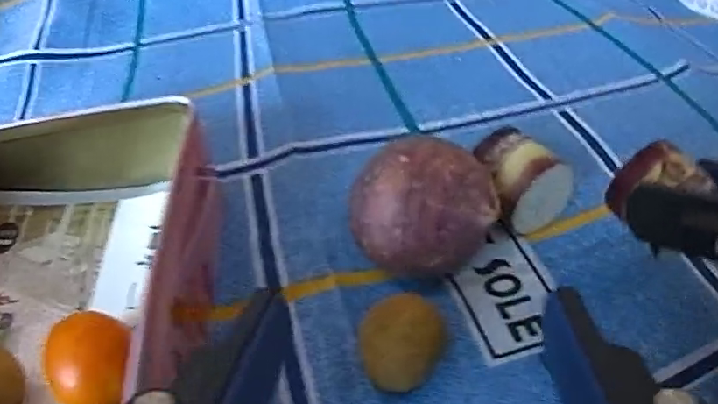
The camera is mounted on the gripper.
<question>From where this photo was taken, how far away is the kiwi at x=402, y=340? In cm, please. No need to be exact.</question>
<answer>~15cm.</answer>
<question>For the kiwi at x=402, y=340, is its width over 1.1cm?</question>
<answer>Yep.</answer>
